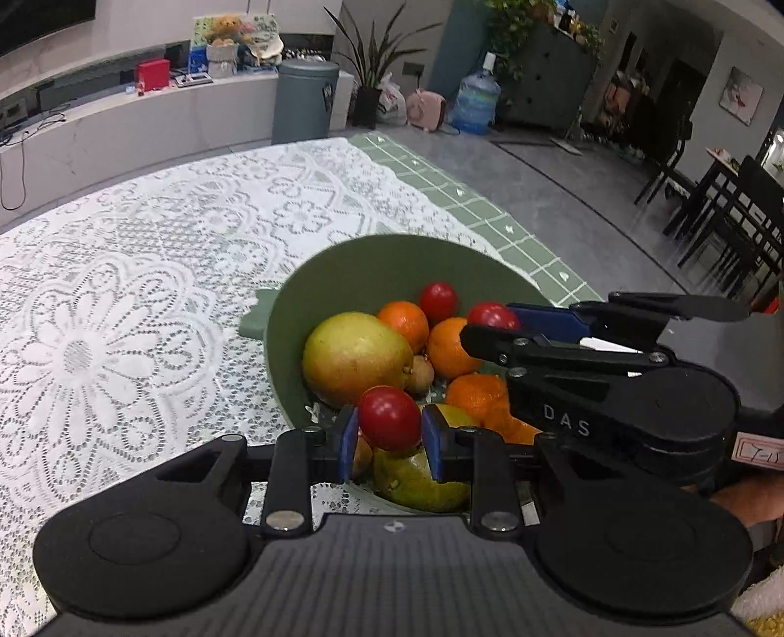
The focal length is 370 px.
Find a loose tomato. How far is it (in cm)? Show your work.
Pixel: (438, 301)
Endpoints: (429, 284), (447, 318)
Span in the image = sqrt((447 - 429)**2 + (318 - 284)**2) = 38 px
Real span ~ 2.9 cm
Distance from the camera = focal length * real span / span in the image = 370 * 2.9 / 38 = 28.2 cm
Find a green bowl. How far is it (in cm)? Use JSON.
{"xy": [313, 294], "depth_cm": 22.5}
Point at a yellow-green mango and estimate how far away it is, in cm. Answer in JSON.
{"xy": [355, 357], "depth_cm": 21.0}
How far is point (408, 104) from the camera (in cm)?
186.1
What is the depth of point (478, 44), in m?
1.922
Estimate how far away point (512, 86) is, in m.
2.071
